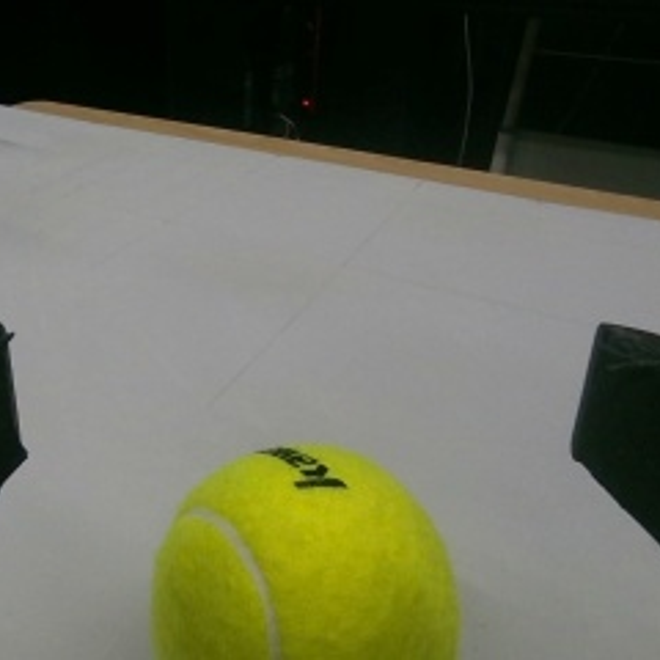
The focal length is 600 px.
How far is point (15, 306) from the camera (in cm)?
29.4
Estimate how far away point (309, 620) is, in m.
0.10
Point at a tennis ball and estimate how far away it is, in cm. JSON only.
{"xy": [303, 559], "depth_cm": 10.3}
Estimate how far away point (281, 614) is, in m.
0.10
